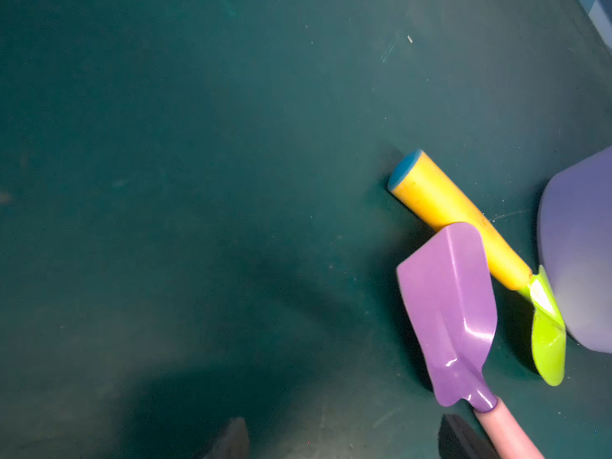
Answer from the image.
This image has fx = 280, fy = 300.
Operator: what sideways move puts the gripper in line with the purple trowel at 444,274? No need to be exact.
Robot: Looks like 0.05 metres to the right.
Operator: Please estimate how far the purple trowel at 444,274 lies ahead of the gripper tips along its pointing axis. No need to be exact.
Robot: Roughly 0.06 metres.
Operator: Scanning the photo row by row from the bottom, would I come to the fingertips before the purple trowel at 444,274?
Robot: Yes.
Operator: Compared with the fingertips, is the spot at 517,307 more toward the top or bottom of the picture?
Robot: The spot at 517,307 is closer to the top edge than the fingertips.
